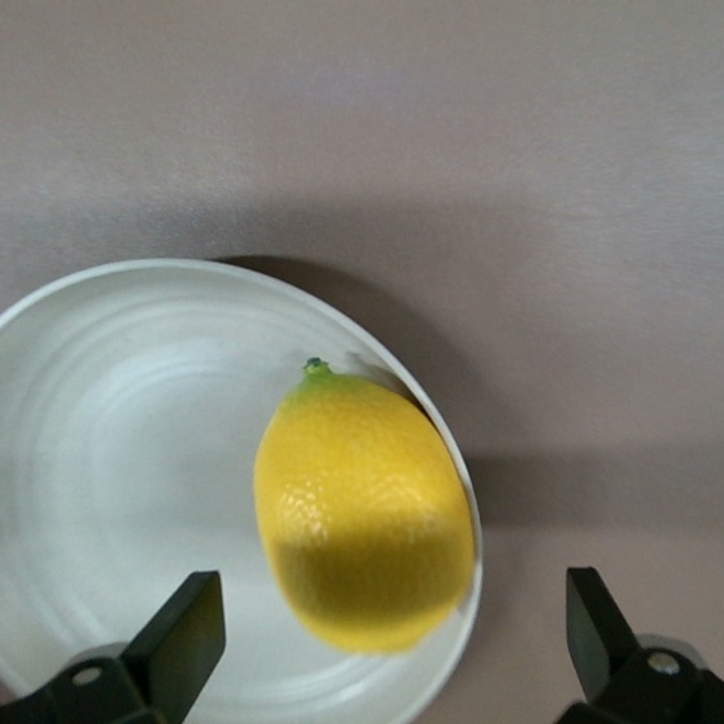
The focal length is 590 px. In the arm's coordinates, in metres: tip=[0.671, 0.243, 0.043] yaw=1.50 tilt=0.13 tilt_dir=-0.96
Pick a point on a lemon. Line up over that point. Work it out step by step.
Lemon: at (364, 513)
Where the gripper would land: (396, 576)
Gap right in the picture ≈ -0.008 m
Gap up in the picture ≈ 0.020 m
Picture right, in the arm's axes = (cos(yaw), sin(yaw)) = (cos(1.50), sin(1.50)) = (0.071, 0.997)
Picture up, in the arm's axes = (-sin(yaw), cos(yaw)) = (-0.997, 0.071)
Move = gap right × picture right + gap up × picture up = -0.008 × (0.071, 0.997) + 0.020 × (-0.997, 0.071) = (-0.021, -0.007) m
New position = tip + move = (0.671, 0.243) + (-0.021, -0.007) = (0.650, 0.236) m
Length of the move = √((-0.021)² + (-0.007)²) = 0.022 m
Already lined up (within 0.02 m)? 0.022 ≥ 0.02, so no
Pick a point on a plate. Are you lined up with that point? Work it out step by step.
Plate: at (101, 453)
Where the gripper would land: (396, 576)
Gap right in the picture ≈ -0.120 m
Gap up in the picture ≈ 0.017 m
Picture right, in the arm's axes = (cos(yaw), sin(yaw)) = (cos(1.50), sin(1.50)) = (0.071, 0.997)
Picture up, in the arm's axes = (-sin(yaw), cos(yaw)) = (-0.997, 0.071)
Move = gap right × picture right + gap up × picture up = -0.120 × (0.071, 0.997) + 0.017 × (-0.997, 0.071) = (-0.025, -0.118) m
New position = tip + move = (0.671, 0.243) + (-0.025, -0.118) = (0.646, 0.125) m
Length of the move = √((-0.025)² + (-0.118)²) = 0.121 m
Lined up (within 0.02 m)? 0.121 ≥ 0.02, so no
